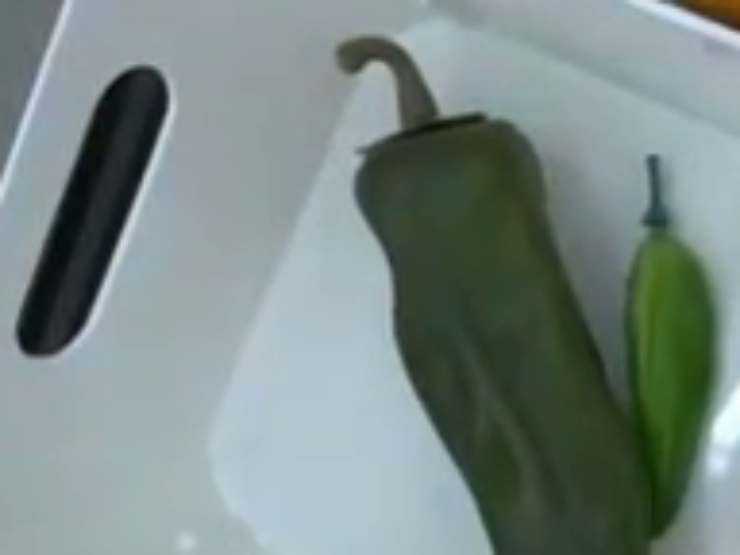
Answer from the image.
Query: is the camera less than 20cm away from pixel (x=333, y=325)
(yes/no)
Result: No
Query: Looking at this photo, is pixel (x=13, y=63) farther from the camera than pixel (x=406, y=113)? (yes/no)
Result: Yes
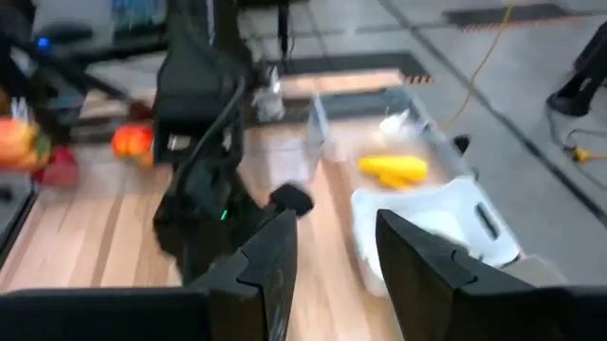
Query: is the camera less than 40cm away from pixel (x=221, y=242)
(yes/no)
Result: Yes
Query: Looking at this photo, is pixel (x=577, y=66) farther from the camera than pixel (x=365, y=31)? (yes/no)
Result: No
